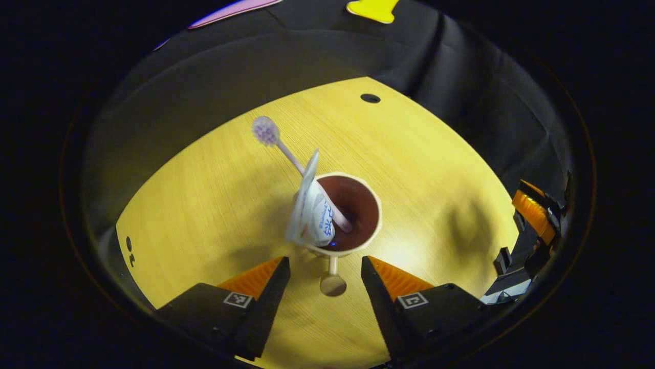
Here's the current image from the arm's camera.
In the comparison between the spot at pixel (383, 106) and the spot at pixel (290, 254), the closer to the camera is the spot at pixel (290, 254).
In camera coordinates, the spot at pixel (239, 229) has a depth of 215 millimeters.
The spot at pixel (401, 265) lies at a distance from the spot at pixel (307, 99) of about 440 millimeters.
